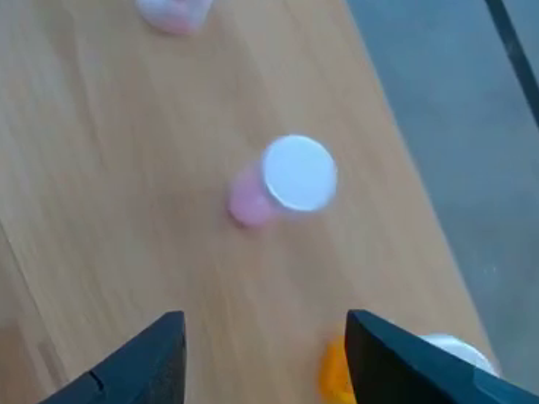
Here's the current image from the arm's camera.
sideways offset of the pink bottle near x=285, y=181 from fingertips: 0.8cm right
the pink bottle near x=285, y=181 distance along gripper axis: 6.3cm
in-hand camera vertical offset from the gripper's centerline to the pink bottle near x=285, y=181: 2.1cm up
